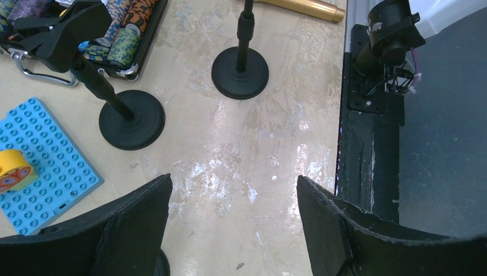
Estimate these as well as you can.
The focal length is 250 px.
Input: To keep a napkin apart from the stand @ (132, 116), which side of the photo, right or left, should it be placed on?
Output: Right.
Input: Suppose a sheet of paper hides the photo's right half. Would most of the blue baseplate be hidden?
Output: No.
